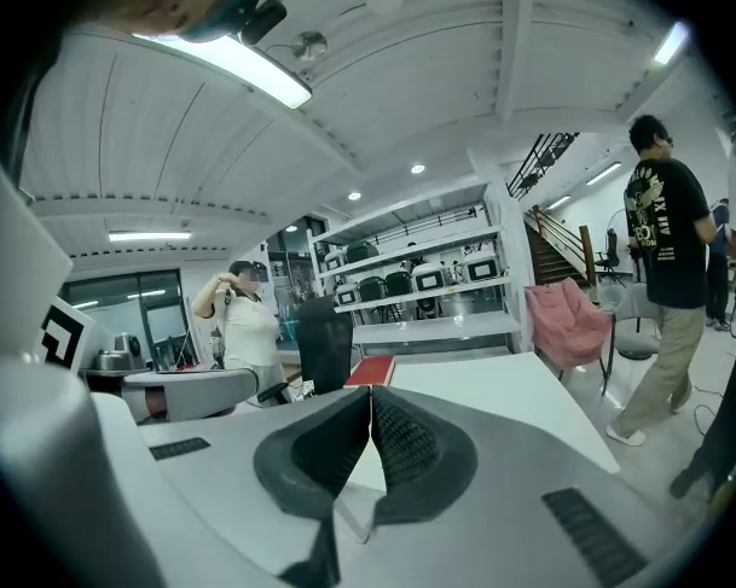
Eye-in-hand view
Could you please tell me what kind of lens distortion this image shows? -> Wide-angle fisheye distortion
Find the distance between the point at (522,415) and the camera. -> 34.0 cm
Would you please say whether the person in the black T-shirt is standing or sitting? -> The person in the black T-shirt is upright on their feet.
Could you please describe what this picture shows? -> A gripper's dark, textured fingers are in the foreground of a bright indoor workspace with a white table, chairs, shelves of equipment, a staircase and a few people.
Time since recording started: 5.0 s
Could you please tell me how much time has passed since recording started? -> 5.0 seconds
